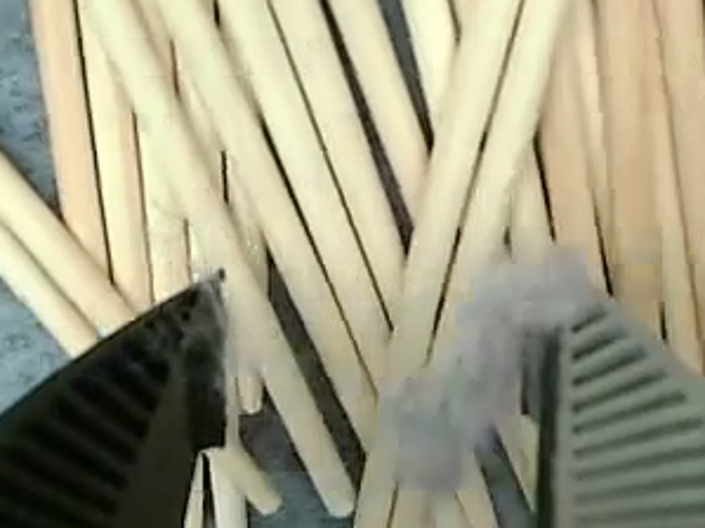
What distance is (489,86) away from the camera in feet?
0.441

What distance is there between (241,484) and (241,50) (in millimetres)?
83

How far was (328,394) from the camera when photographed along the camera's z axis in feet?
0.570

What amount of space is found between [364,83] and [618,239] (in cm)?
4.7

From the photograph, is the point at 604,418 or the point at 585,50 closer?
the point at 604,418

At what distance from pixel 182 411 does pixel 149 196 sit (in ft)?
0.115

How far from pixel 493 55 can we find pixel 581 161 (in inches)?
0.89

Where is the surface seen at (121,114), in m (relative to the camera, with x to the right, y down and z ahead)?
(-0.030, -0.019, 0.134)

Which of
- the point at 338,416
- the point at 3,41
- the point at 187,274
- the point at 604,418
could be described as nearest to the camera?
the point at 604,418

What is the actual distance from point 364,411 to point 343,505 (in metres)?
0.022

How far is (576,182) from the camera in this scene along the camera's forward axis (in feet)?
0.485

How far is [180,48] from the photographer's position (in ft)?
0.420

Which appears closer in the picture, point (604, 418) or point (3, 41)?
point (604, 418)

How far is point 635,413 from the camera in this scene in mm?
107

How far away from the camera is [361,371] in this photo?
0.536ft

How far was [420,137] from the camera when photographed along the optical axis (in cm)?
14.0

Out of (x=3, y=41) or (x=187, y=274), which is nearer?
(x=3, y=41)

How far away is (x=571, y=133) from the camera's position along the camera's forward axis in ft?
0.469

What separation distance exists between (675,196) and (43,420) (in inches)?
3.62

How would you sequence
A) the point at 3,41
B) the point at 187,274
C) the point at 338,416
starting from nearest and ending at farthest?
1. the point at 3,41
2. the point at 187,274
3. the point at 338,416

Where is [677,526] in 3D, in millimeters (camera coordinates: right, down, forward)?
(26, 21, 92)

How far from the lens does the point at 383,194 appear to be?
0.477 feet

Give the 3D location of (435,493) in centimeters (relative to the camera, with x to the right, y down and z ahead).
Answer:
(1.3, 3.7, 17.7)
